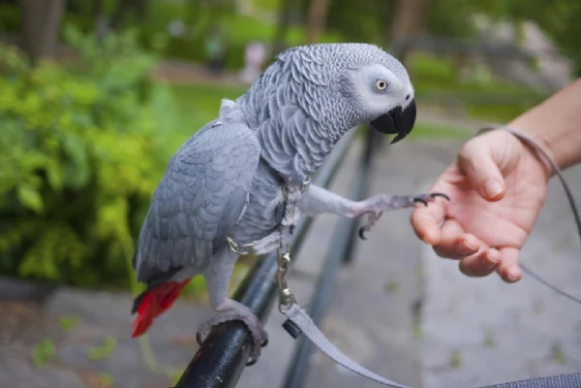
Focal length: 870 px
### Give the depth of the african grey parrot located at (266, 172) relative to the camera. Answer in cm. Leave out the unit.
69.5

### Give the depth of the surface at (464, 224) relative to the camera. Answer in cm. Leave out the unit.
81.6

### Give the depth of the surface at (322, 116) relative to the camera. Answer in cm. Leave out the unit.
67.9

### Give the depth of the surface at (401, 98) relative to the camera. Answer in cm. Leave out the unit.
68.5

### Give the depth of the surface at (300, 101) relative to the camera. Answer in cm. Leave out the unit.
67.9

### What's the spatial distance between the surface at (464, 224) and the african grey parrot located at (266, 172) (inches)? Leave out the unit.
8.8

